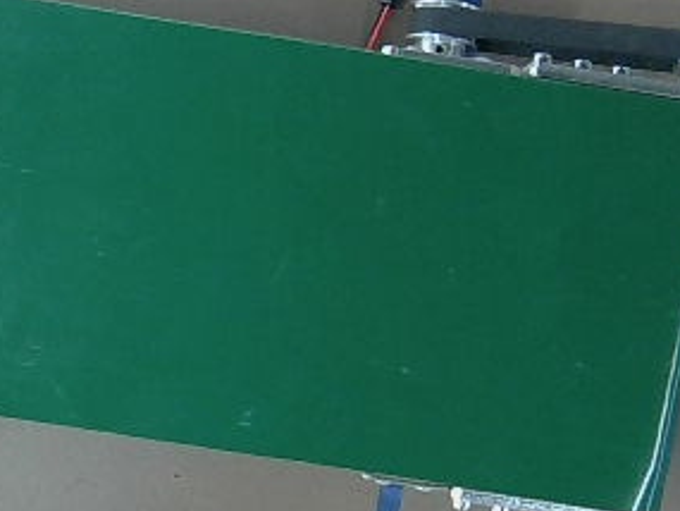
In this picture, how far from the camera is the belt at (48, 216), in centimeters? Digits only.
39.2
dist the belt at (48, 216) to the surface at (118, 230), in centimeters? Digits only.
2.5
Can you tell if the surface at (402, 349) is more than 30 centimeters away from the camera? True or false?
true
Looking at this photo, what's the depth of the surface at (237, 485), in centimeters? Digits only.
46.6
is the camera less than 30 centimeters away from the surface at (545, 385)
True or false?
false
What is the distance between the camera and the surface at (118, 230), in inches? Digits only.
15.5
